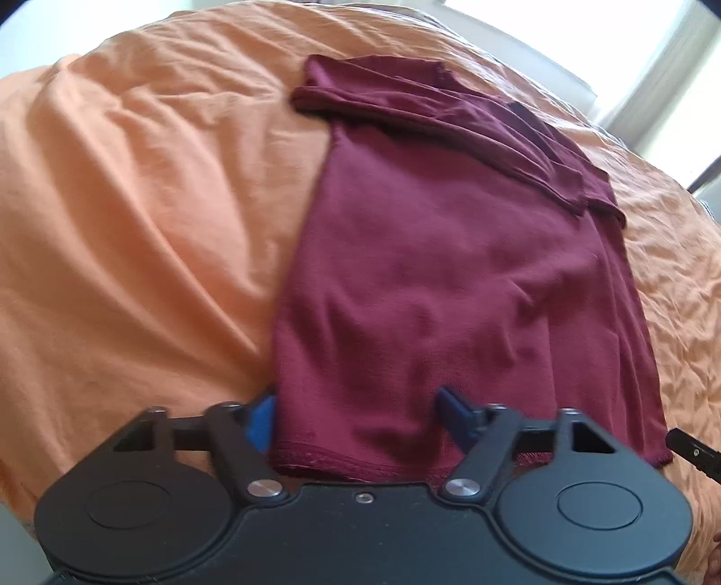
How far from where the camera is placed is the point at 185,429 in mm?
83

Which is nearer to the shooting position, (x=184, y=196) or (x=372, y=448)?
(x=372, y=448)

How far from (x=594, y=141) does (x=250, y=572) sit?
2.740 ft

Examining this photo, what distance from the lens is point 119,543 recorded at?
3.7 cm

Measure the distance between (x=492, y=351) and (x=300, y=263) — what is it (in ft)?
0.392

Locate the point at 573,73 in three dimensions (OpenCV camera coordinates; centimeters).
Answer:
(165.4, -194.0, 181.5)

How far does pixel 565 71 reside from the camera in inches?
71.18

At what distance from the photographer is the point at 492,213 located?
281 mm

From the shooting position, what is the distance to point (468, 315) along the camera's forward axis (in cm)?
20.1

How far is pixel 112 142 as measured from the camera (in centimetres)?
17.4

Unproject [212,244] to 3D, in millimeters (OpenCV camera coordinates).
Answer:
(-90, -40, 179)

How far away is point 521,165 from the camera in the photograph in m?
0.330

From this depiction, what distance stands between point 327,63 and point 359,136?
6.43 inches

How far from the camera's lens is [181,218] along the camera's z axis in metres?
0.177

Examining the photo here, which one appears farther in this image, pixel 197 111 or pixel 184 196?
pixel 197 111

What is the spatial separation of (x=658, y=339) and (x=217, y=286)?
0.462 metres

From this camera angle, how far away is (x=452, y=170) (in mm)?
295

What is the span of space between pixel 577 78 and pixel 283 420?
121.36 inches

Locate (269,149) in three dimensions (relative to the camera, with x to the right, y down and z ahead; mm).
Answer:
(-78, -132, 240)

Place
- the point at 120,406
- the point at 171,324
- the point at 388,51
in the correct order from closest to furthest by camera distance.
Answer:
the point at 120,406 → the point at 171,324 → the point at 388,51

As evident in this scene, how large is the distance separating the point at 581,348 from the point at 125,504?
28.8 cm

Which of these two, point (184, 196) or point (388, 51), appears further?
point (388, 51)

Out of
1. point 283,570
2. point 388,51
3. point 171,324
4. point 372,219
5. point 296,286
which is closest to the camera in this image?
point 283,570
